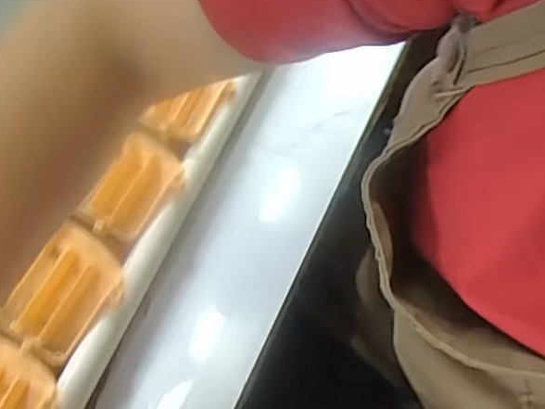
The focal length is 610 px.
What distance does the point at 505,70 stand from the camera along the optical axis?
21.2 cm

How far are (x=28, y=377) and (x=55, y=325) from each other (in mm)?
31

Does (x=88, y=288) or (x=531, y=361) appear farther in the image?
(x=88, y=288)

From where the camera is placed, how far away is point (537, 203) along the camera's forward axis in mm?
217

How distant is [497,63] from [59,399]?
0.27 metres

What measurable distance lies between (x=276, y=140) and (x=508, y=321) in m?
0.24

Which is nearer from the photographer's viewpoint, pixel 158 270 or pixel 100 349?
pixel 100 349

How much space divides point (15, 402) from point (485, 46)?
0.28 m

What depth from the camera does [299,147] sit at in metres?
0.45

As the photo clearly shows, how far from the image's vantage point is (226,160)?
0.42 m

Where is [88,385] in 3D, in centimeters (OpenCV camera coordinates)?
(-10.2, 10.0, 33.6)

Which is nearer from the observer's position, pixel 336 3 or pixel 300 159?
pixel 336 3

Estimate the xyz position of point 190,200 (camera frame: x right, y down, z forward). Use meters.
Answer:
(-0.052, -0.002, 0.387)

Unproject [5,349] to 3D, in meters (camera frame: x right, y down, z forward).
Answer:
(-0.150, 0.081, 0.337)

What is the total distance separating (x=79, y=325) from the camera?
349 mm

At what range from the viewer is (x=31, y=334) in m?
0.34

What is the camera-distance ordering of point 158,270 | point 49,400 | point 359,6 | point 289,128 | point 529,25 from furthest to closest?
point 289,128
point 158,270
point 49,400
point 359,6
point 529,25

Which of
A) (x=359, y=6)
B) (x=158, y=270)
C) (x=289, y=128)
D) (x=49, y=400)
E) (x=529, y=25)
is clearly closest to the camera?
(x=529, y=25)

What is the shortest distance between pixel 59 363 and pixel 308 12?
234mm

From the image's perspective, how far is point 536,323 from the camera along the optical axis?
22.5 centimetres

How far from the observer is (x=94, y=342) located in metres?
0.34

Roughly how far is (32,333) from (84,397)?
0.05 m

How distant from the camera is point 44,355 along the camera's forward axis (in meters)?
0.34
